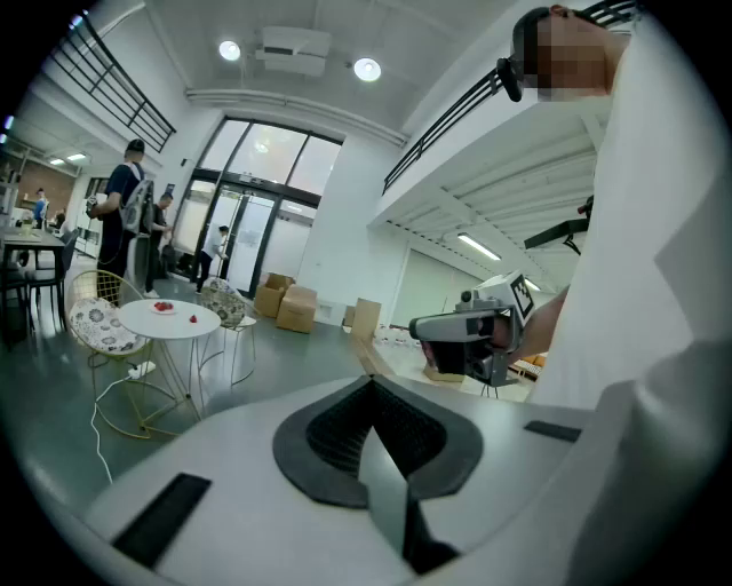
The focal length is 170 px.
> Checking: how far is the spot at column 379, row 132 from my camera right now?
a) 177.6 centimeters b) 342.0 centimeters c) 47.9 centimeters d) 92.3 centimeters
b)
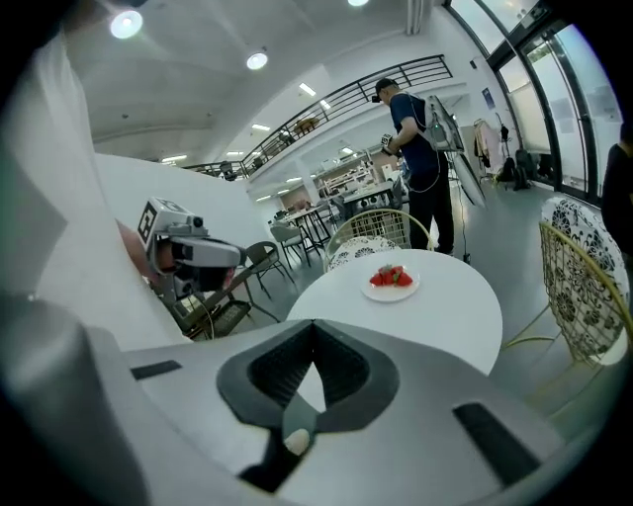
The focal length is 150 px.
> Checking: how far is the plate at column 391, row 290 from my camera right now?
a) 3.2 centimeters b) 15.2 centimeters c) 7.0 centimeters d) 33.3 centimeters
d)
